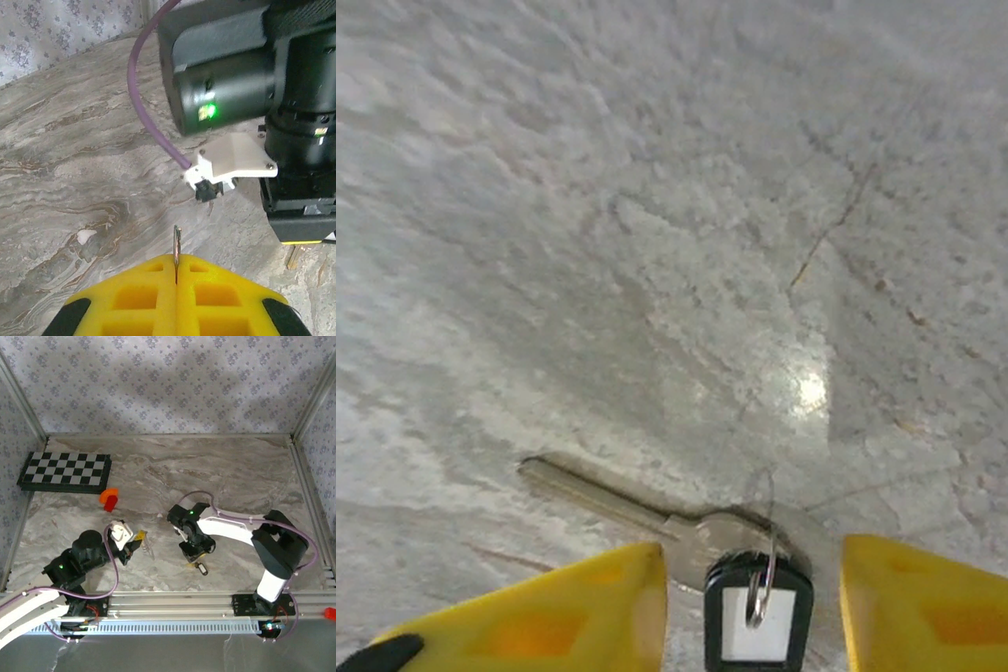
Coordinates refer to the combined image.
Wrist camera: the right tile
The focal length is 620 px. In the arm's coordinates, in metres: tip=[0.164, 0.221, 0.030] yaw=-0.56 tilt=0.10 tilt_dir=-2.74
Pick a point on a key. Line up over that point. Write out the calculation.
Key: at (625, 503)
Spot straight below the gripper: (759, 484)
Gap right in the picture ≈ -0.024 m
Gap up in the picture ≈ -0.005 m
Picture right, in the arm's axes = (cos(yaw), sin(yaw)) = (cos(-0.56), sin(-0.56)) = (0.847, -0.531)
Picture up, in the arm's axes = (-sin(yaw), cos(yaw)) = (0.531, 0.847)
Move = gap right × picture right + gap up × picture up = -0.024 × (0.847, -0.531) + (-0.005) × (0.531, 0.847) = (-0.023, 0.009) m
Goal = tip + move = (0.164, 0.221) + (-0.023, 0.009) = (0.141, 0.230) m
Distance to move = √((-0.023)² + 0.009²) = 0.025 m
Lined up before the move (within 0.02 m)? 0.025 ≥ 0.02, so no
